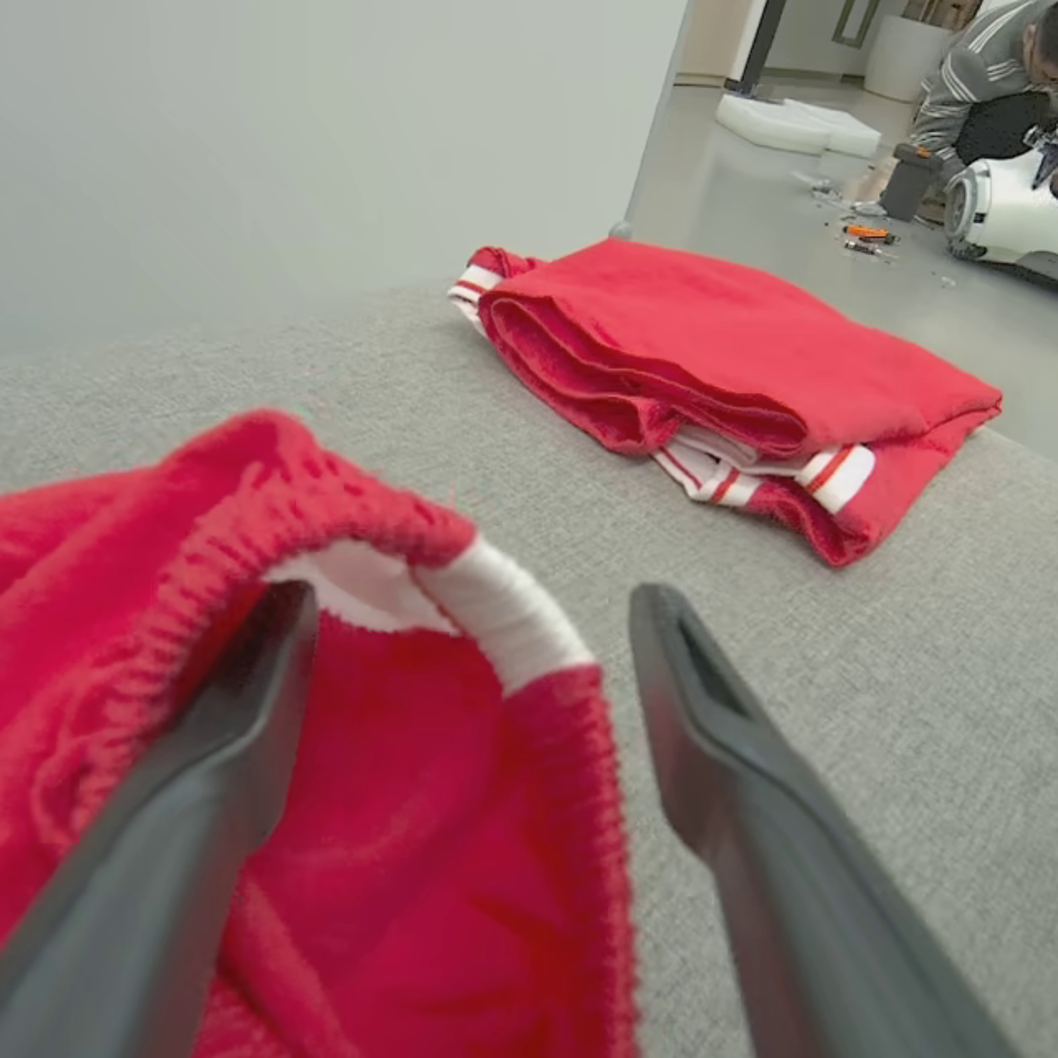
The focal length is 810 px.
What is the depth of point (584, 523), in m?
0.255
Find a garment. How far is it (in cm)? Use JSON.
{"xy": [799, 412], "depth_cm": 25.9}
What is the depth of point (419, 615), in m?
0.106
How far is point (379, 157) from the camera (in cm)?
70.6
